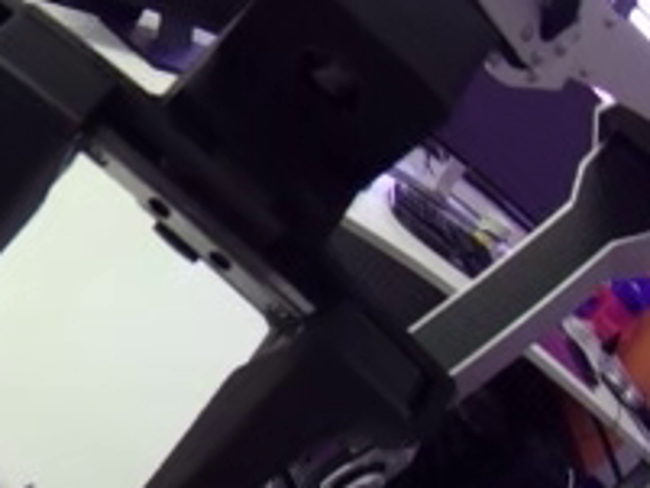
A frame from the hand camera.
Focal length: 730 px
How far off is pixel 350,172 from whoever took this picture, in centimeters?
16.7 cm
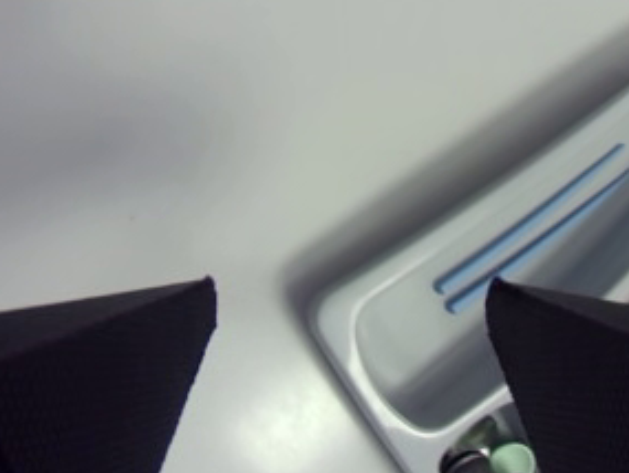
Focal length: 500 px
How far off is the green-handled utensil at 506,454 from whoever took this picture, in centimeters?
24.2 cm
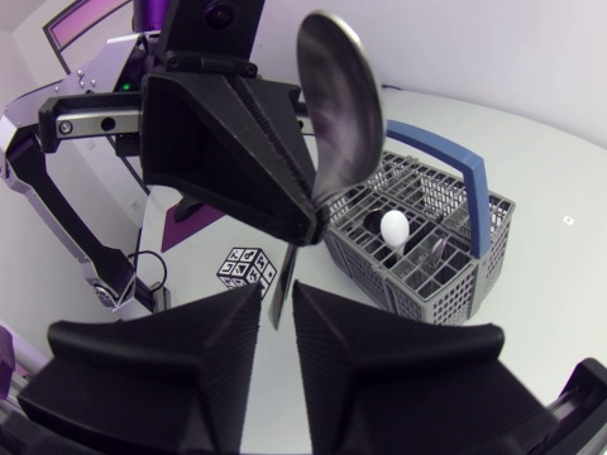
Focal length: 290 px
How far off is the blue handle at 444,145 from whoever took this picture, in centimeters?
19.0 cm
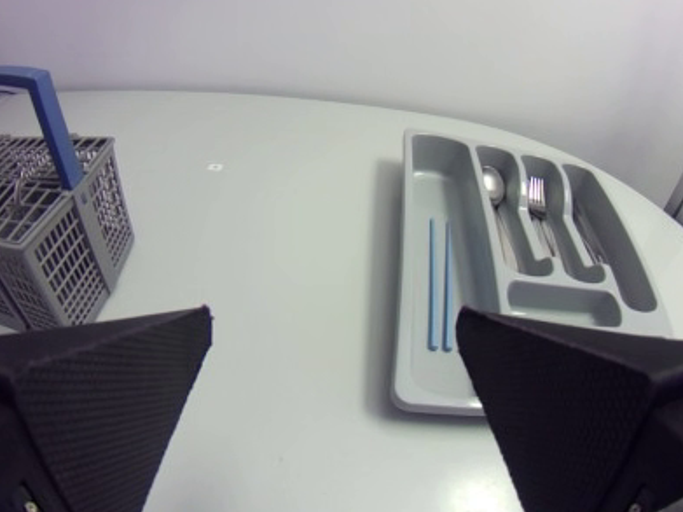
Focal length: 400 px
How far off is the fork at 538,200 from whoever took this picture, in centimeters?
47.9 cm
